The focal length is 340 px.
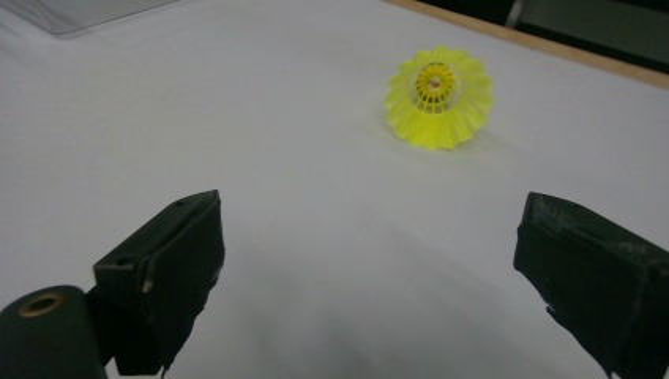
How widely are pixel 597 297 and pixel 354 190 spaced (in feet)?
0.468

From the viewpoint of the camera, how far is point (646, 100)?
11.58 inches

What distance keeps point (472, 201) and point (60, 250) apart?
21.7 cm

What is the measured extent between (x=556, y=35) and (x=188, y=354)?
1.793 m

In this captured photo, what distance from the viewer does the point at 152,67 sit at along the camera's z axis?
27.7cm

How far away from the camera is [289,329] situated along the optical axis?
14.6cm

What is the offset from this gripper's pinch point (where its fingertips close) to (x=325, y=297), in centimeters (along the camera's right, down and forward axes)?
(-1.3, 4.3, 4.4)

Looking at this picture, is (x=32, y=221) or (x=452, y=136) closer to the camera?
(x=32, y=221)

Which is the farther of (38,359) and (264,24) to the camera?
(264,24)

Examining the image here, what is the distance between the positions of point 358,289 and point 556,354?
3.47 inches

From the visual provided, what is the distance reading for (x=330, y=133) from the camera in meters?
0.236

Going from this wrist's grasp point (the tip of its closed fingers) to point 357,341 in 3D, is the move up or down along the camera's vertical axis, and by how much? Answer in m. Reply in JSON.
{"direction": "down", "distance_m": 0.058}

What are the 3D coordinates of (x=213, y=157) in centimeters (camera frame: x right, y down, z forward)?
(-7.4, -2.0, 21.2)

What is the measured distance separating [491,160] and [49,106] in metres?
0.303

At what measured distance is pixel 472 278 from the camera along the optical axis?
0.551 ft

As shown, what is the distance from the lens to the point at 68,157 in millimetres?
203

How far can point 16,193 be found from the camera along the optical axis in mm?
182

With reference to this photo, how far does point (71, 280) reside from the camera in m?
0.152

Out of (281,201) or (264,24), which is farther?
(264,24)

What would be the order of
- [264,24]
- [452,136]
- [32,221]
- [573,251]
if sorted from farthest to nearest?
[264,24] → [452,136] → [32,221] → [573,251]

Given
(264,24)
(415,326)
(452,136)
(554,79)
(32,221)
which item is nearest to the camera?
(415,326)

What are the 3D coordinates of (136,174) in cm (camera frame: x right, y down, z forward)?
(-11.4, -0.8, 19.8)

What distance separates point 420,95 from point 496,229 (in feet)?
0.311

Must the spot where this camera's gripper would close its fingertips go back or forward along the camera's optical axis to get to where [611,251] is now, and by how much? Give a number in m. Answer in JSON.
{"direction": "back", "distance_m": 0.049}

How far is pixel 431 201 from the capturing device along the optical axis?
0.200 m

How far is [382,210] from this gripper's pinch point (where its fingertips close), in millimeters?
83

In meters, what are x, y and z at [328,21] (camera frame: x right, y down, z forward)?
(-0.005, -0.177, 0.361)
